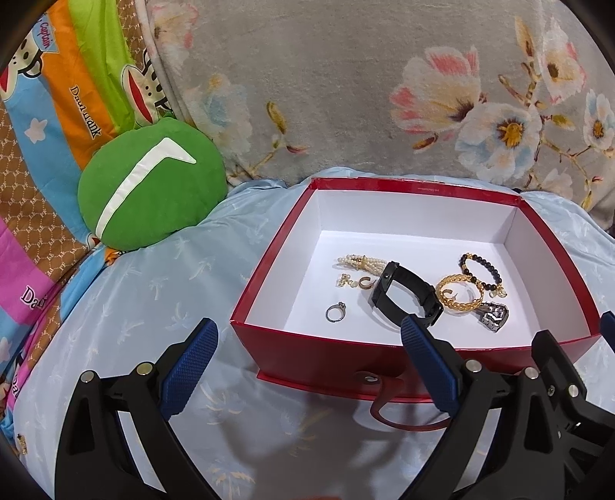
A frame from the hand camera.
Which one is farther, camera-wise: the spot at 256,330 or the spot at 382,341?
=> the spot at 382,341
the depth at the spot at 311,200 in cm?
=> 31.4 centimetres
which is deeper the spot at 378,293 or the spot at 343,65
=> the spot at 343,65
